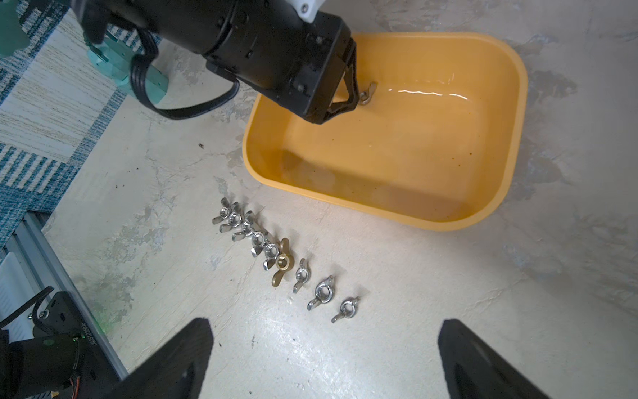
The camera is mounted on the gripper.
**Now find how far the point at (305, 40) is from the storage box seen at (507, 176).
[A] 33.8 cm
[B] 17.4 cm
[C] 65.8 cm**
[B] 17.4 cm

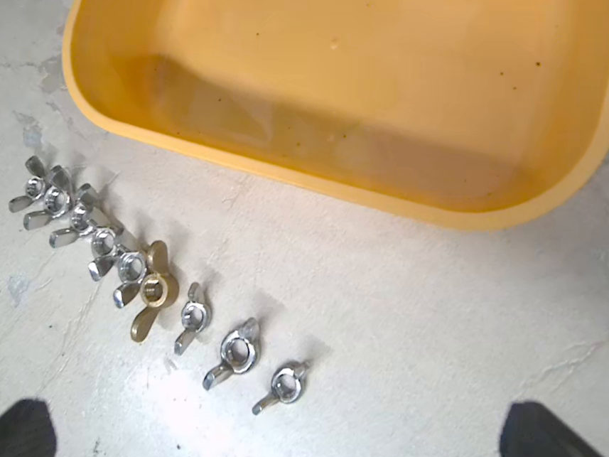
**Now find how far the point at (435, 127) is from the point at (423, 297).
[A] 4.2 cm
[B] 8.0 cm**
[B] 8.0 cm

